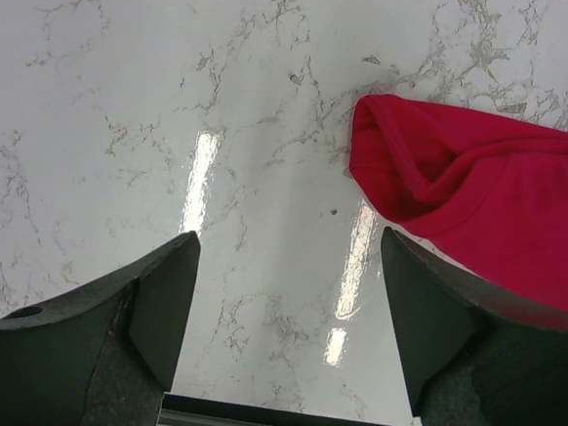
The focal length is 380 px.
tool tip to the red cloth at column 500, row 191 (inches): 8.0
